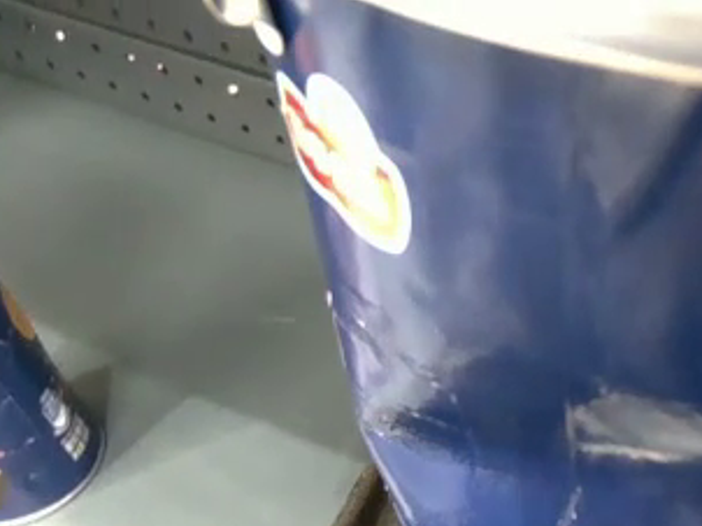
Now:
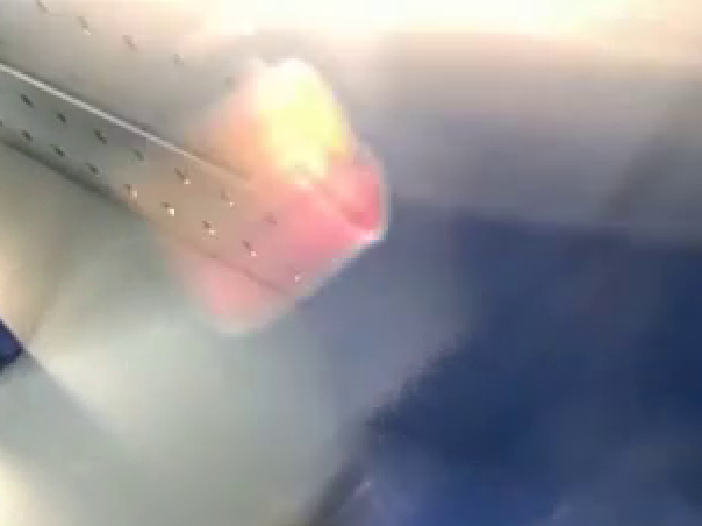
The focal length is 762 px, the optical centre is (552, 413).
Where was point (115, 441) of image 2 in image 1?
[13, 196]
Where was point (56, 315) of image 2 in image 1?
out of view
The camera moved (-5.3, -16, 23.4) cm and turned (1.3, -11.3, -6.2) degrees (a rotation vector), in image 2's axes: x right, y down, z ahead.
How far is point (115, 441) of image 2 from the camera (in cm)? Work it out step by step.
Match in image 1: (13, 196)
Lens distortion: small
Corrected for the turn = (13, 196) rotated by (-1.3, 11.3, 6.2) degrees = (237, 193)
Parallax in y = 193 - 441 = -248 px
Pixels from centre = 193 - 413 = -220 px
Depth = (focal length · move down - pixels from centre · move ahead) / parallax = (762 · (-16) - (-220) · 23.4) / (-248) = (-12192 - (-5148)) / (-248) = -7044 / (-248) = 28.4 cm
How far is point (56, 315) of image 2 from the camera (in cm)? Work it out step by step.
Match in image 1: out of view, so can't triangulate
Depth ≈ 31.7 cm
